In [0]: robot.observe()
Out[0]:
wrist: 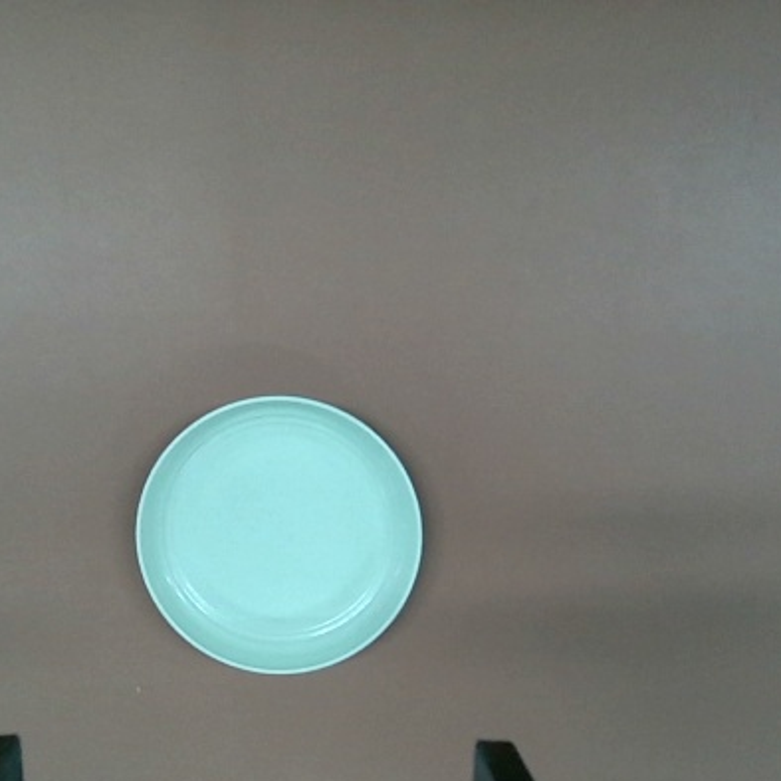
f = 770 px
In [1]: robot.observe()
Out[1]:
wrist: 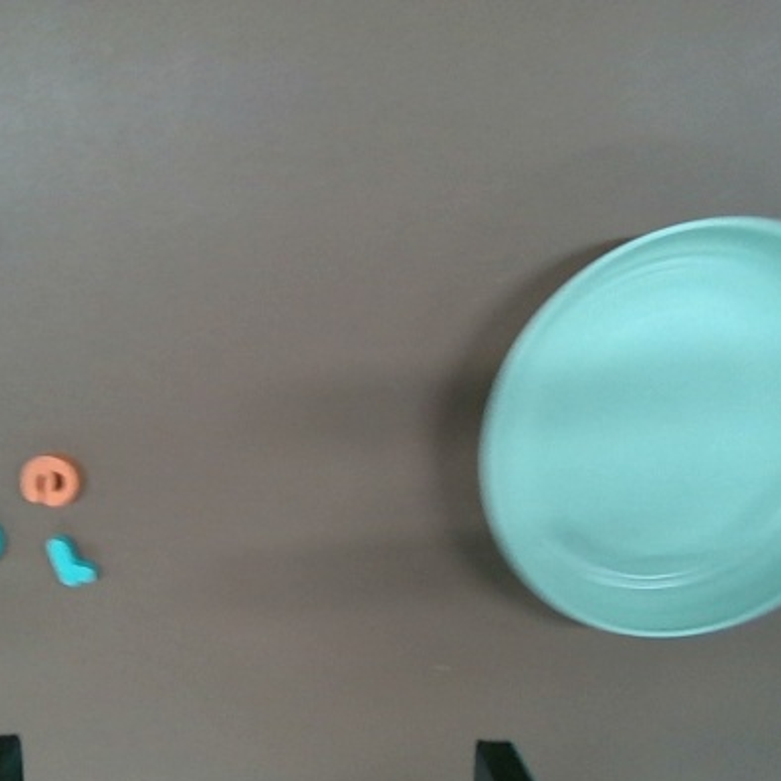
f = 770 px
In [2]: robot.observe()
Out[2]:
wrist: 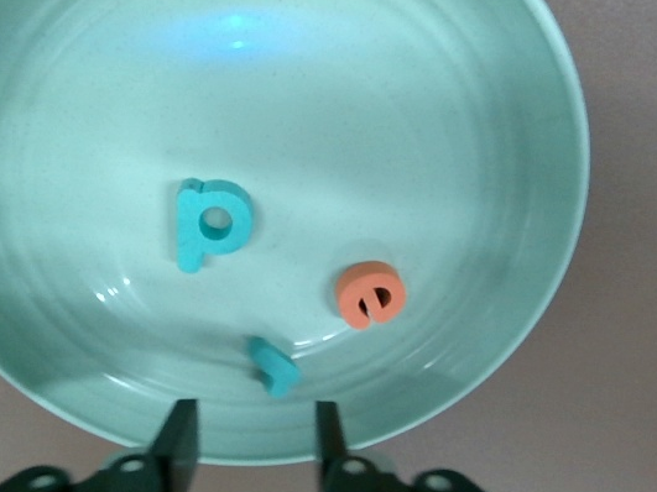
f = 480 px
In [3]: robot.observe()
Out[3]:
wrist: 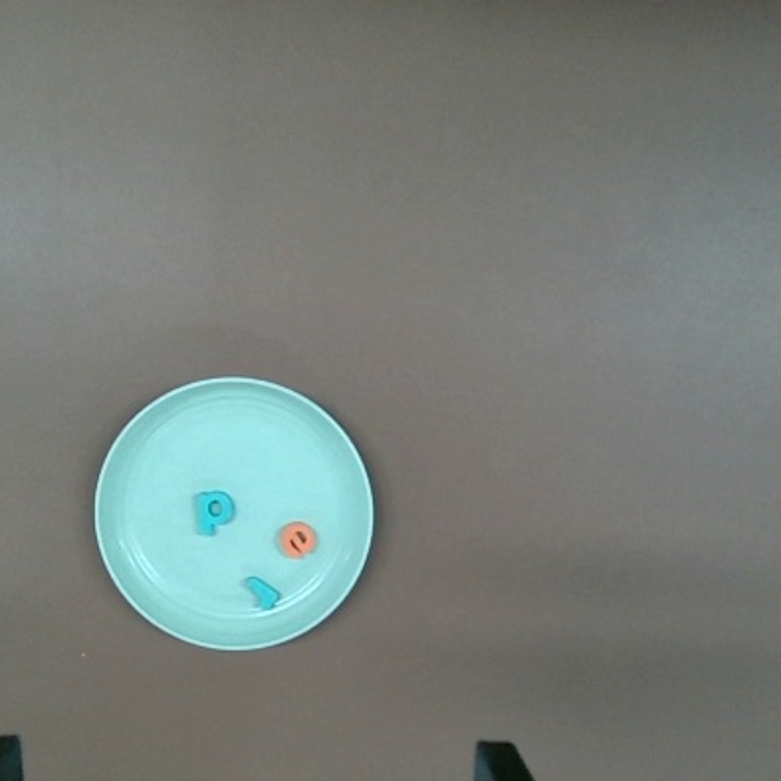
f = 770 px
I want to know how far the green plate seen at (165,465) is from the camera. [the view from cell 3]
about 56 cm

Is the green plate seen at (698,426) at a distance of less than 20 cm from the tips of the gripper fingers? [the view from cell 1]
no

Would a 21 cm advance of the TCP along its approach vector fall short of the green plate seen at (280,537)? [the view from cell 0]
yes

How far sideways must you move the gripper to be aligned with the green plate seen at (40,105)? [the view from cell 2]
6 cm left

